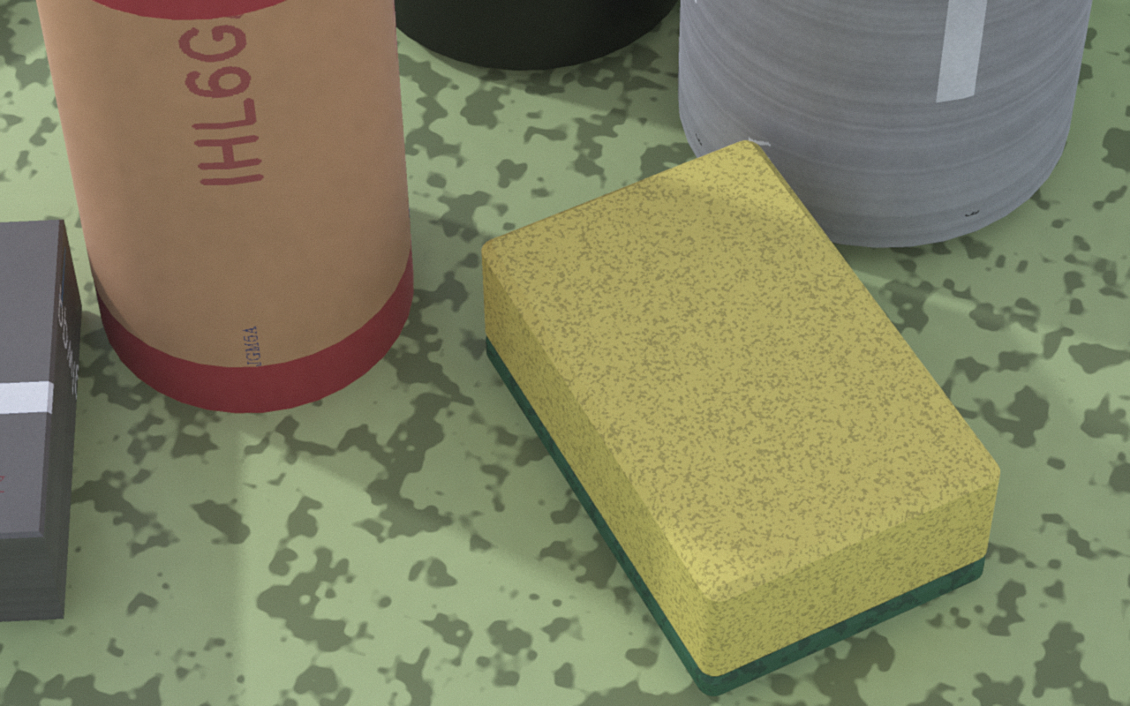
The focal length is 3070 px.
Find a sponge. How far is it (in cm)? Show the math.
Position in the image: (736, 415)
Opposite edges: (605, 194), (878, 623)
Apparent span = √((878 − 605)² + (623 − 194)²) = 508 px
Actual span ≈ 9.9 cm
Distance = focal length × actual span / apparent span = 3070 × 9.9 / 508 = 59.8 cm
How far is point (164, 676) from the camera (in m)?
0.571
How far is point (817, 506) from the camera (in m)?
0.551
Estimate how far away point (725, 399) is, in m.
0.566
